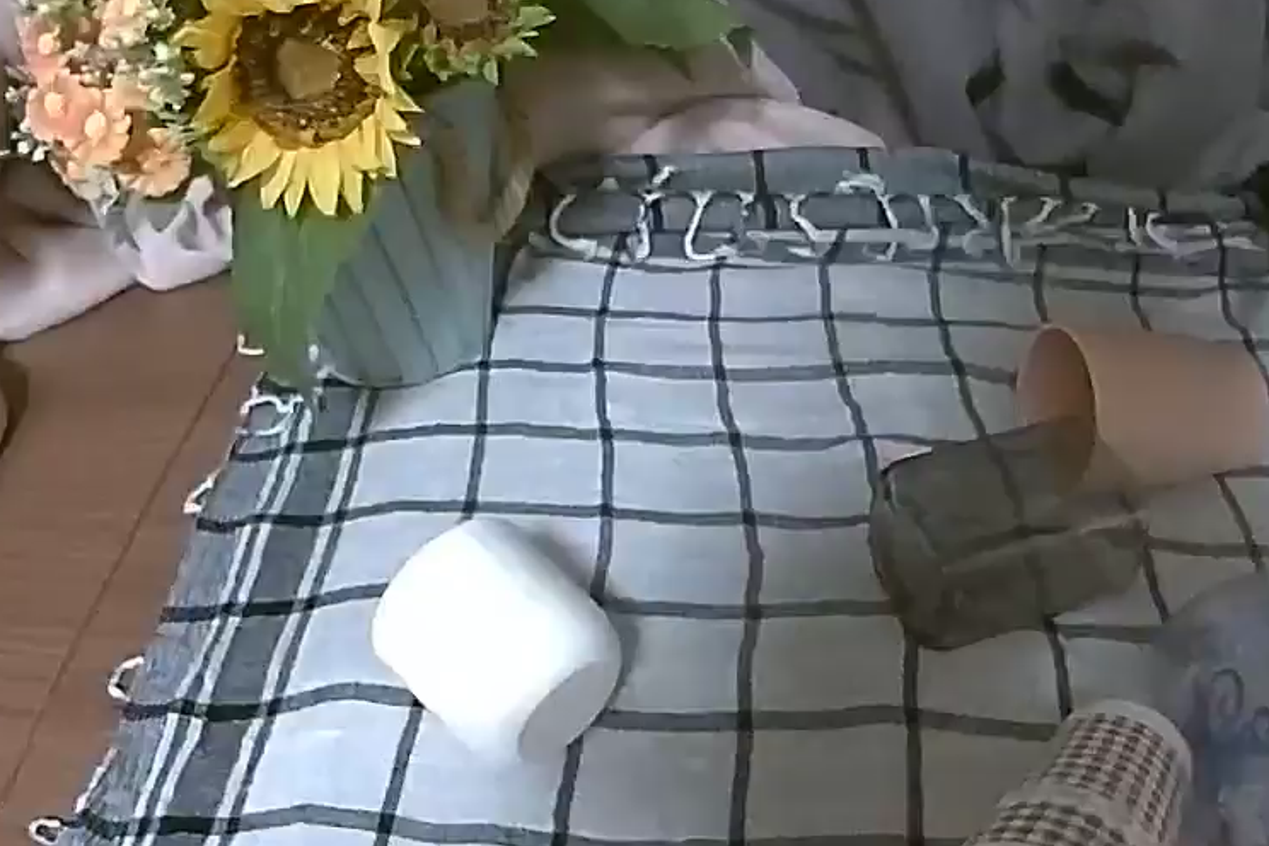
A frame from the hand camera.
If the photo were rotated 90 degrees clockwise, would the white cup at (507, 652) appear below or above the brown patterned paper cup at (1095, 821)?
Above

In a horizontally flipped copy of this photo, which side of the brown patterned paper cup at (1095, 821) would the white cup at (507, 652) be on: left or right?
Right

